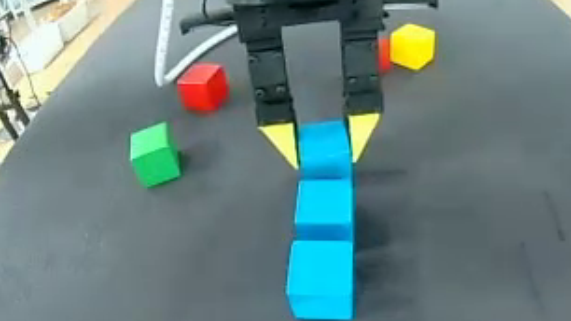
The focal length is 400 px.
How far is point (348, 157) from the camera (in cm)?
23.1
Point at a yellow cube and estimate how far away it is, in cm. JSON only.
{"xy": [415, 41], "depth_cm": 32.7}
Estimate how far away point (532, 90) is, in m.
0.322
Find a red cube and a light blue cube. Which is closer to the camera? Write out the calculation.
Red cube: at (204, 86), depth ≈ 29.7 cm
Light blue cube: at (323, 200), depth ≈ 21.0 cm
Depths: 21.0 < 29.7
Answer: light blue cube
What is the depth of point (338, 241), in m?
0.191
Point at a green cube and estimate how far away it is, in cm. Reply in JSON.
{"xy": [153, 148], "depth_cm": 24.6}
